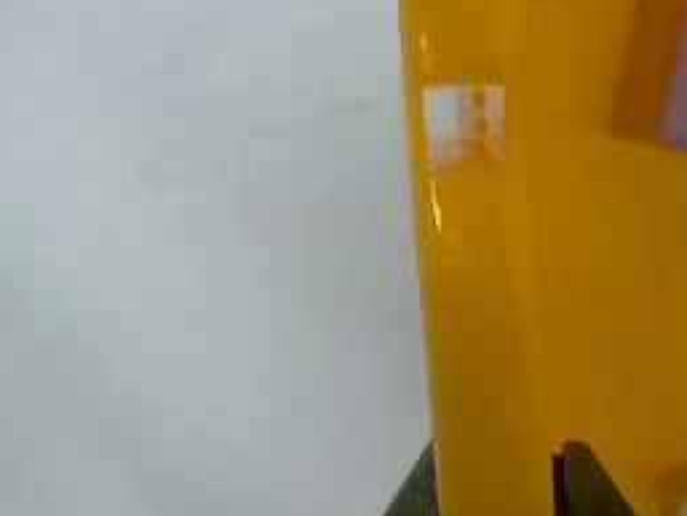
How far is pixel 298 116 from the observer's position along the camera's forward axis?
0.245 meters

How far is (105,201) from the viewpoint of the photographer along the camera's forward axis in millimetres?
278

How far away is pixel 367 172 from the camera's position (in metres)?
0.237

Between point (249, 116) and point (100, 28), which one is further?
point (100, 28)

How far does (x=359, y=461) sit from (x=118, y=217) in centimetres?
8.7

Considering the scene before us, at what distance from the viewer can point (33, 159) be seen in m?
0.289

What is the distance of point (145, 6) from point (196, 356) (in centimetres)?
8.5

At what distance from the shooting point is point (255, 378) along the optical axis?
26.0 cm

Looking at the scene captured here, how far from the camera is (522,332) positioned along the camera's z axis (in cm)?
9.7

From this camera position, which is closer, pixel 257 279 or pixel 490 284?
pixel 490 284

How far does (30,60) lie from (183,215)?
60 mm

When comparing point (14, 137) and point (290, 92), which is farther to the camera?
point (14, 137)

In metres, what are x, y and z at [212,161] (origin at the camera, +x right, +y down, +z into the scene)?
(-0.030, -0.023, 0.259)

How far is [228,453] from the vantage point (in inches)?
10.53

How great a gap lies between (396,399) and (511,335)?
5.71 inches

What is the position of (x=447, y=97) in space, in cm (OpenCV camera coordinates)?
(1.0, -1.5, 9.7)

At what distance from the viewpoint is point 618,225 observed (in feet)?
0.586

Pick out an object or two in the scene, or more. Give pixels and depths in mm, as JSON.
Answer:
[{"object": "yellow plastic bin", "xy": [479, 183], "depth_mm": 98}]
